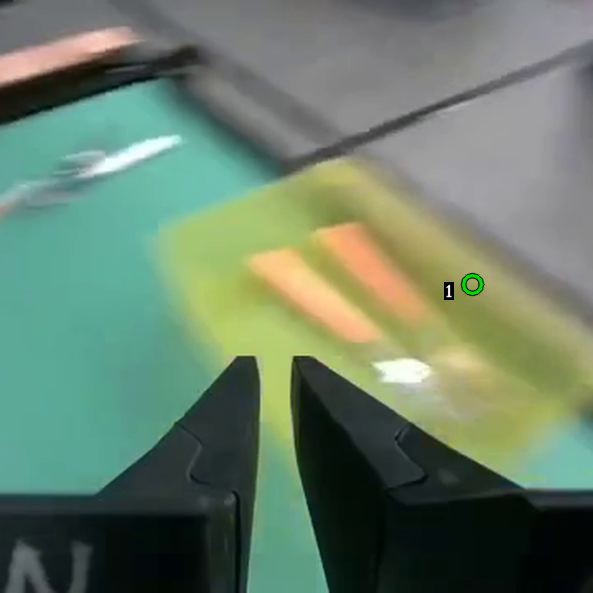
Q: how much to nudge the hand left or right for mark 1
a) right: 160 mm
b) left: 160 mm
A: a
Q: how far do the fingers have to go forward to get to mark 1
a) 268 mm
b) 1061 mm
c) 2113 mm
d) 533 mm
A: a
